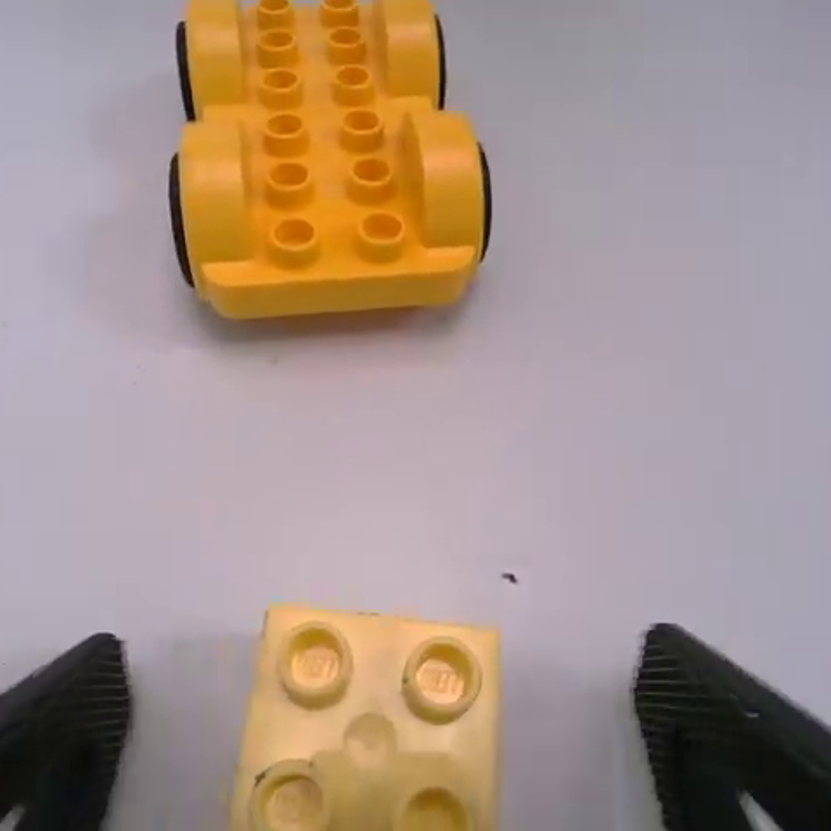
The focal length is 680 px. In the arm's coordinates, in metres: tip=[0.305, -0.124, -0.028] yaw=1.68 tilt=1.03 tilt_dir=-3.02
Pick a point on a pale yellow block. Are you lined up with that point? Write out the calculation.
Pale yellow block: pixel (369, 747)
Going straight down, the gripper lands at: (383, 667)
Gap right in the image ≈ -0.002 m
Gap up in the image ≈ -0.012 m
Image right, in the arm's axes = (cos(yaw), sin(yaw)) = (cos(1.68), sin(1.68)) = (-0.109, 0.994)
Image up, in the arm's axes = (-sin(yaw), cos(yaw)) = (-0.994, -0.109)
Move = gap right · image right + gap up · image up = -0.002 · (-0.109, 0.994) + (-0.012) · (-0.994, -0.109) = (0.012, -0.001) m
Target = tip + move = (0.305, -0.124) + (0.012, -0.001) = (0.317, -0.125) m
Length of the move = √(0.012² + (-0.001)²) = 0.012 m
Lined up (within 0.02 m)? 0.012 < 0.02, so yes
